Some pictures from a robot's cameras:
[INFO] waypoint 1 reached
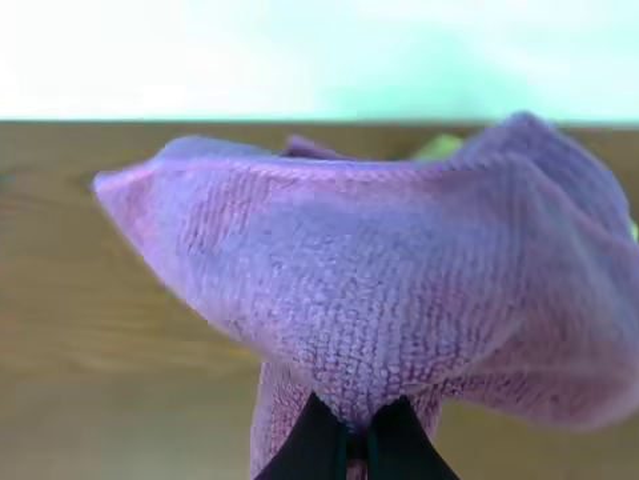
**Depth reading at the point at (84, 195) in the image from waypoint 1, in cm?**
Approximately 61.5 cm

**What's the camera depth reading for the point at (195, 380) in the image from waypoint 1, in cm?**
Approximately 49.9 cm

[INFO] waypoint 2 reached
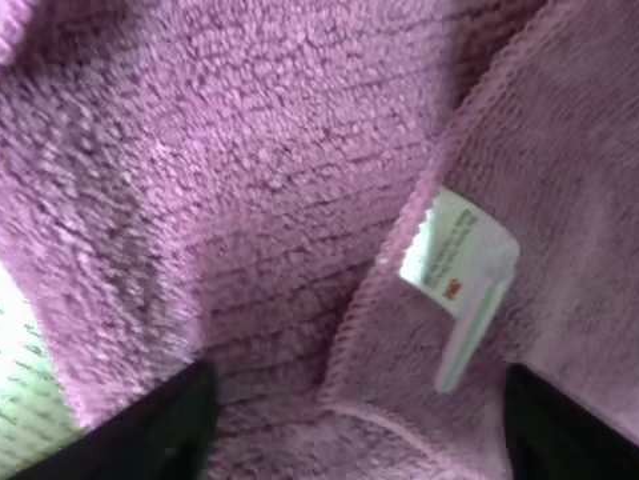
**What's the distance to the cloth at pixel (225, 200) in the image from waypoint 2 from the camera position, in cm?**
Approximately 8.9 cm

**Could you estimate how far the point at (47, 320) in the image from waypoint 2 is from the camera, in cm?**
Approximately 8.9 cm

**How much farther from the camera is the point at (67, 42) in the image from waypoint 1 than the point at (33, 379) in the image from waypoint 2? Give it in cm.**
47.2 cm

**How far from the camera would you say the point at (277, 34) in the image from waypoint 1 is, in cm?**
Approximately 54.0 cm

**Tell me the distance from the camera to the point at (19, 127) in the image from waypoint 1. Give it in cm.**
Approximately 67.5 cm

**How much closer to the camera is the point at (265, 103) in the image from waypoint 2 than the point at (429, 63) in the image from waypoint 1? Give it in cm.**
48.2 cm

